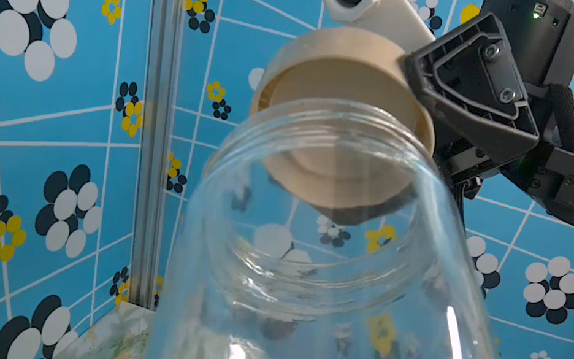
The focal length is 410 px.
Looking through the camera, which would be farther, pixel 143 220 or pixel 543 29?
pixel 143 220

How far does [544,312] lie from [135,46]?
781 mm

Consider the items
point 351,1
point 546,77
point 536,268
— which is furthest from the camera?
point 536,268

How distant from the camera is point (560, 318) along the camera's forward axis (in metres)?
0.653

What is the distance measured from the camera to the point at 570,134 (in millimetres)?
271

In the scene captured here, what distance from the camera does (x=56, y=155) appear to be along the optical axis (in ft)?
1.864

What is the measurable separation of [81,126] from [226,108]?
0.737 feet

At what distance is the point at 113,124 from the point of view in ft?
2.189

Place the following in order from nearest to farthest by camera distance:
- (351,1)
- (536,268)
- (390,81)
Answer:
(390,81)
(351,1)
(536,268)

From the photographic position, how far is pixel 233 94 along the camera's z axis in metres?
0.716

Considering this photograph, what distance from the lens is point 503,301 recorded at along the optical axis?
0.674 m

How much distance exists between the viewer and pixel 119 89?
66.0 cm

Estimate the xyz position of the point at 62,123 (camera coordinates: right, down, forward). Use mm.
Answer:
(-286, -64, 565)

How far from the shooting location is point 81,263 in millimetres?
664

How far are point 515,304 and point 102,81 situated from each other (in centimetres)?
73.4

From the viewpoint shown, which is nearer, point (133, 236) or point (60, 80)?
point (60, 80)

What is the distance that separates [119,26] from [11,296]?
1.220ft

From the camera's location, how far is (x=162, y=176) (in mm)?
771

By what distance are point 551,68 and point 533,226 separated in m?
0.457

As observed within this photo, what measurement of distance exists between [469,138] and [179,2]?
611 mm

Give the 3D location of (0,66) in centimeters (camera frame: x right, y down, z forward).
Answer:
(-29.3, -10.5, 46.3)

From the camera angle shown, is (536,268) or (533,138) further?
(536,268)

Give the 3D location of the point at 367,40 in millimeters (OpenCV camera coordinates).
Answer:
(38, -58, 194)
